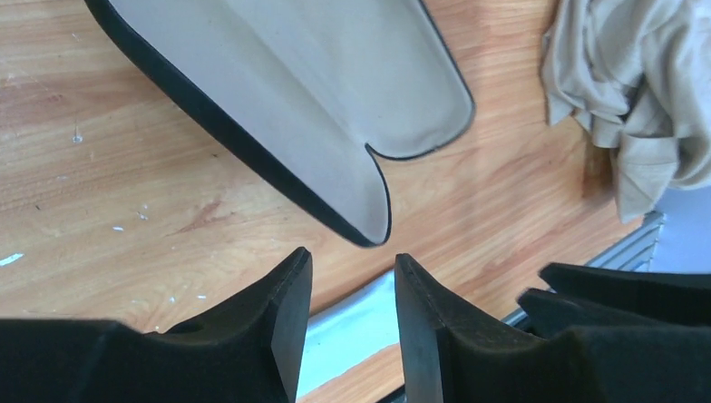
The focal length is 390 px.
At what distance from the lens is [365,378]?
0.972 feet

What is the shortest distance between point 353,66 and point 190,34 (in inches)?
3.17

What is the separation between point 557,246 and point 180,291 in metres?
0.356

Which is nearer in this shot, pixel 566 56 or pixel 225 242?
pixel 225 242

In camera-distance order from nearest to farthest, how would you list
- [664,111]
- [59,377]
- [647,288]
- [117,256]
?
[59,377], [117,256], [647,288], [664,111]

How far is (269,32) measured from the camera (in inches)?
6.90

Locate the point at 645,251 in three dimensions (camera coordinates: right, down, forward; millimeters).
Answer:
(417, 72, 557)

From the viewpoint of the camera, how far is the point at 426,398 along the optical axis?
85mm

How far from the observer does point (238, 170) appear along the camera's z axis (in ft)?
0.624

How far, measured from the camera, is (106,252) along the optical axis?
16.9 cm

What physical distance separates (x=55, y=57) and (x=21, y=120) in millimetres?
26

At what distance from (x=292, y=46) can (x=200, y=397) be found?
0.164 metres

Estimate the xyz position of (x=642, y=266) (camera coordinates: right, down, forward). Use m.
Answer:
(0.426, 0.096, 0.573)

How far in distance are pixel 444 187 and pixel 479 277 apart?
0.107 meters

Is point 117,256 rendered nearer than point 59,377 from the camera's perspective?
No

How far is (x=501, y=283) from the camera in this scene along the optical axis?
36.0 cm

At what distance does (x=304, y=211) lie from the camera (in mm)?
218

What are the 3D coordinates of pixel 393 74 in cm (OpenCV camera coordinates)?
(2.1, -7.1, 22.1)

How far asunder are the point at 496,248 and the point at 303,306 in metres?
0.251

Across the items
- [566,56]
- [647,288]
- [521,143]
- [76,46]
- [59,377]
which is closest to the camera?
[59,377]

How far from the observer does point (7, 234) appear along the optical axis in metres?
0.148

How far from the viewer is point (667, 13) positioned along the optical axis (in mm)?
264
